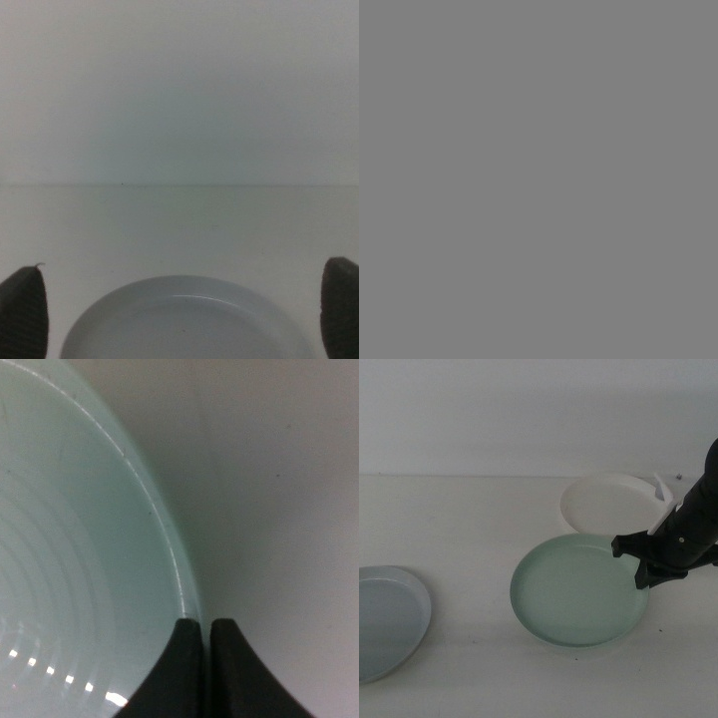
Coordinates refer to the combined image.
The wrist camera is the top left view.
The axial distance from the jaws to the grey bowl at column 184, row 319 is 21.4 cm.
